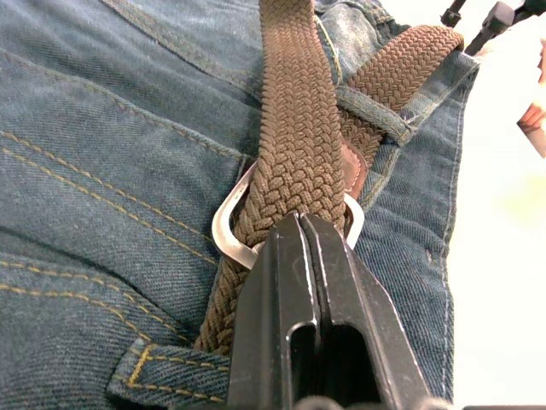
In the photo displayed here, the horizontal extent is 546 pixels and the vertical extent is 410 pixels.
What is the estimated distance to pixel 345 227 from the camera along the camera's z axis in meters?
0.106

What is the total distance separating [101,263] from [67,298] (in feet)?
0.041

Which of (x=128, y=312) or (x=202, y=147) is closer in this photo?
(x=128, y=312)

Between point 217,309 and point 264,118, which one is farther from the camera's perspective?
point 264,118

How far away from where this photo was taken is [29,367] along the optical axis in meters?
0.074

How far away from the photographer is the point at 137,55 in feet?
0.493

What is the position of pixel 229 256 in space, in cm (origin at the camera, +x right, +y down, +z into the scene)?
(-1.1, 1.4, 8.8)

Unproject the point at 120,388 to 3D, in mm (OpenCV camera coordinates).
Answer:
(-34, 40, 73)

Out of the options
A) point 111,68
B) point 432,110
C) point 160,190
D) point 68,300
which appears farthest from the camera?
point 432,110

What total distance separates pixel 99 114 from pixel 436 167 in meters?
0.145

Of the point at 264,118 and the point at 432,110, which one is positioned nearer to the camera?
the point at 264,118

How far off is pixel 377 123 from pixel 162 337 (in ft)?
0.390

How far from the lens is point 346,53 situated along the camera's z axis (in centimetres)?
17.3

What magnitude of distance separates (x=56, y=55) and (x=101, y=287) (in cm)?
10.6

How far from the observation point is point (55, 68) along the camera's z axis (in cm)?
13.4

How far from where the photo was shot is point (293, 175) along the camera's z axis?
10.3 cm

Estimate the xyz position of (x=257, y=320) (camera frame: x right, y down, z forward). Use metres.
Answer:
(-0.003, 0.021, 0.061)

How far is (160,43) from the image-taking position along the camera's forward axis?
16.7 centimetres

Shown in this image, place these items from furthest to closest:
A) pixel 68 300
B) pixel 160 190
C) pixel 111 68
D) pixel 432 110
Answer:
pixel 432 110
pixel 111 68
pixel 160 190
pixel 68 300

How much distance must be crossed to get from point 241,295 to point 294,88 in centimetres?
9.2

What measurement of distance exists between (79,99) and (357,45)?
0.145 meters

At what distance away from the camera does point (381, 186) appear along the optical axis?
0.452 feet

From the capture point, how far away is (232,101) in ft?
0.497
